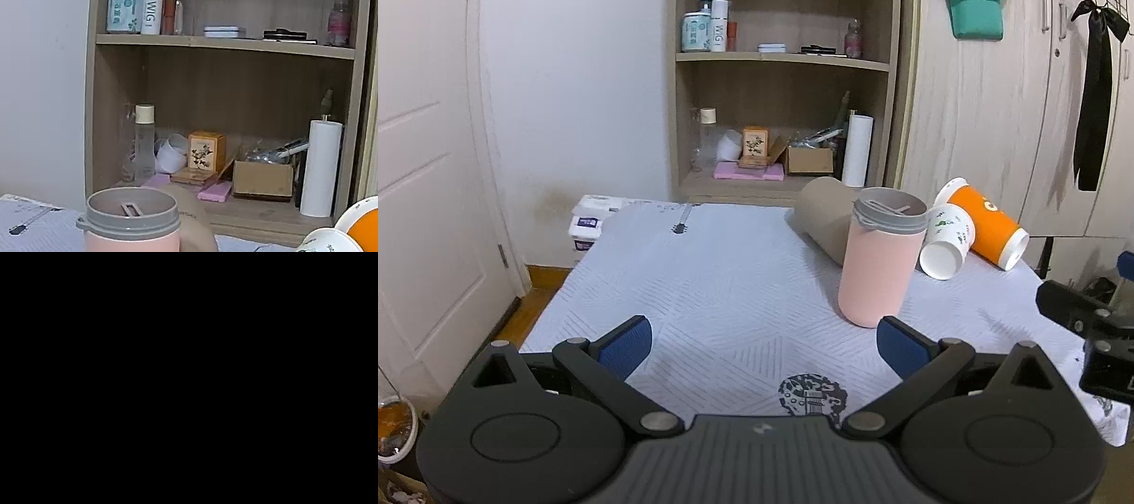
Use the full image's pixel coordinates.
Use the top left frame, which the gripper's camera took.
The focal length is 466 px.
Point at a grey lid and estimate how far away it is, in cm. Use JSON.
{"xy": [133, 228], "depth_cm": 25.7}
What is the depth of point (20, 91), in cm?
119.6
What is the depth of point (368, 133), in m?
0.696
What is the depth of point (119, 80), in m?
0.901
